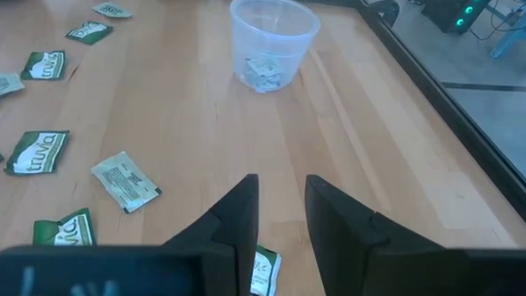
what's the forward distance to the cup from the fingertips along the gripper's pointing direction
A. 48 cm
B. 23 cm
B
Is the robot's tool lined up with the cup, allowing 2 cm of error?
A. No
B. Yes
A
